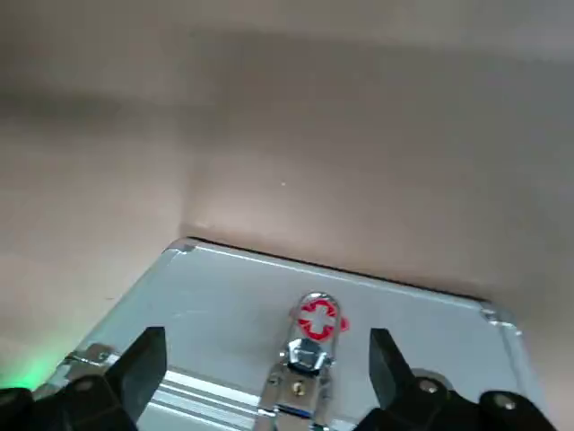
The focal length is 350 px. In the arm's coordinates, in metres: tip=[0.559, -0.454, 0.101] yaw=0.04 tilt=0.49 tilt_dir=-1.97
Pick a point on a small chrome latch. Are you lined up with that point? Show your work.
Small chrome latch: at (305, 360)
Spot straight below the gripper: (311, 216)
Offset right in the image ≈ 0.015 m
Offset up in the image ≈ -0.027 m
Image right, in the arm's axes = (cos(yaw), sin(yaw)) = (cos(0.04), sin(0.04)) = (0.999, 0.040)
Image up, in the arm's axes = (-sin(yaw), cos(yaw)) = (-0.040, 0.999)
Move = offset right · image right + offset up · image up = 0.015 · (0.999, 0.040) + (-0.027) · (-0.040, 0.999) = (0.016, -0.026) m
Goal = tip + move = (0.559, -0.454) + (0.016, -0.026) = (0.575, -0.480) m
Distance to move = √(0.016² + (-0.026)²) = 0.031 m
Lined up (within 0.02 m)? 0.031 ≥ 0.02, so no
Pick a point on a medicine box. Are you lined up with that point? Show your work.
Medicine box: at (225, 297)
Spot straight below the gripper: (311, 216)
Offset right in the image ≈ -0.044 m
Offset up in the image ≈ -0.033 m
Image right, in the arm's axes = (cos(yaw), sin(yaw)) = (cos(0.04), sin(0.04)) = (0.999, 0.040)
Image up, in the arm's axes = (-sin(yaw), cos(yaw)) = (-0.040, 0.999)
Move = offset right · image right + offset up · image up = -0.044 · (0.999, 0.040) + (-0.033) · (-0.040, 0.999) = (-0.043, -0.035) m
Goal = tip + move = (0.559, -0.454) + (-0.043, -0.035) = (0.516, -0.489) m
Distance to move = √((-0.043)² + (-0.035)²) = 0.055 m
Lined up (within 0.02 m)? 0.055 ≥ 0.02, so no
